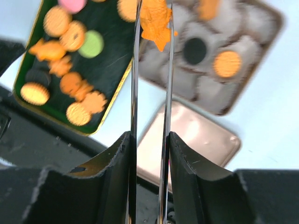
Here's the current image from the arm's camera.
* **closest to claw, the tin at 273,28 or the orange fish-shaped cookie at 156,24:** orange fish-shaped cookie
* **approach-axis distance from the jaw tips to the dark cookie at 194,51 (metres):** 0.211
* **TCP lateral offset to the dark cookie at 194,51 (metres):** right by 0.079
